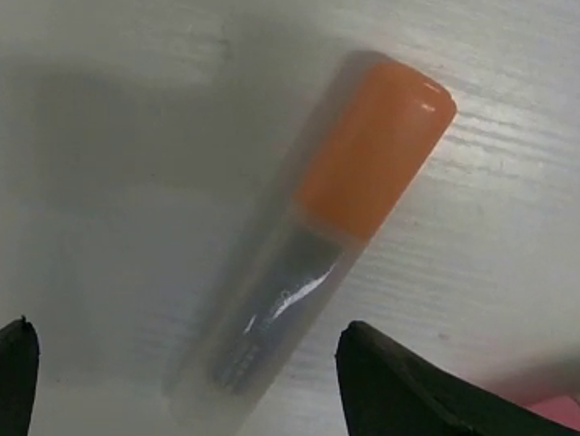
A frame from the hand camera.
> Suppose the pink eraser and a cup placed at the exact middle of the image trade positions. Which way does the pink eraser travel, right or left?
left
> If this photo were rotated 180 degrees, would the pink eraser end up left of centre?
yes
